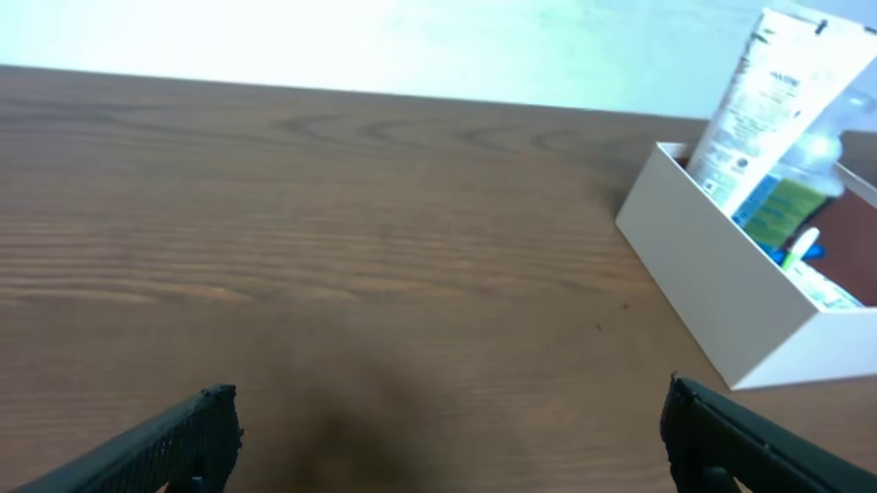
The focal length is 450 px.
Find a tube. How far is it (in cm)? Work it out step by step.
Location: (811, 48)
Edge pixels: (738, 67), (806, 128)
Size in the image = √((806 - 738)² + (128 - 67)²) = 91 px
Actual size ≈ 6.5 cm
Depth = focal length × actual size / size in the image = 450 × 6.5 / 91 = 32.1 cm
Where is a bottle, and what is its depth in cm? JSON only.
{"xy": [802, 185], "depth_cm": 36.2}
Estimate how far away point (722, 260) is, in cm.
31.5
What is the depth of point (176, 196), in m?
0.38
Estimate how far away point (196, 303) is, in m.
0.30
